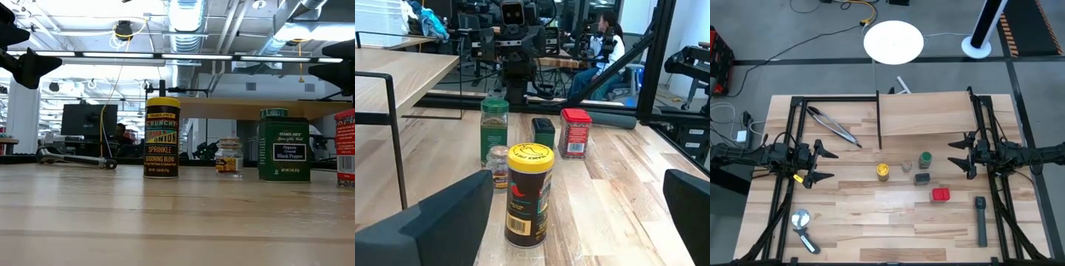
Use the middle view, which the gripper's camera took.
Tool tip up/down in camera frame to the yellow jar at pixel (530, 193) = down
the yellow jar at pixel (530, 193) approach-axis distance ahead of gripper (inches) = 6
required lateral move for the yellow jar at pixel (530, 193) = left
